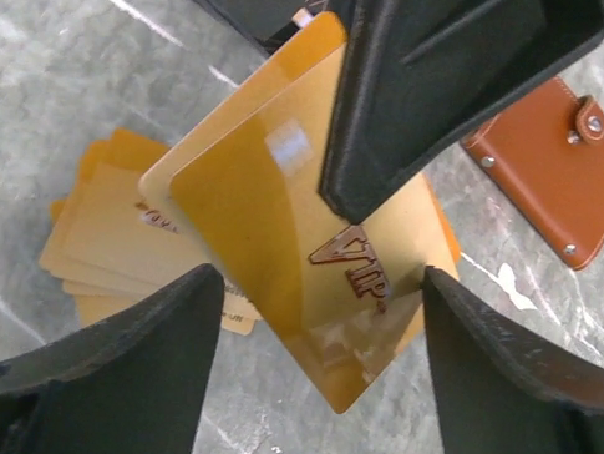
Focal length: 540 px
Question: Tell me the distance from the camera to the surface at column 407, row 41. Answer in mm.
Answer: 112

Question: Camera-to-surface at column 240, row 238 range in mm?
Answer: 112

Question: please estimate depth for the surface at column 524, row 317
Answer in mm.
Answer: 289

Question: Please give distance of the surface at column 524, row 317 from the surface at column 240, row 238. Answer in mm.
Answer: 228

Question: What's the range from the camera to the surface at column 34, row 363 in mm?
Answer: 84

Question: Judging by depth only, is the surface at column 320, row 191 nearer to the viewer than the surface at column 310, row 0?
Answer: yes

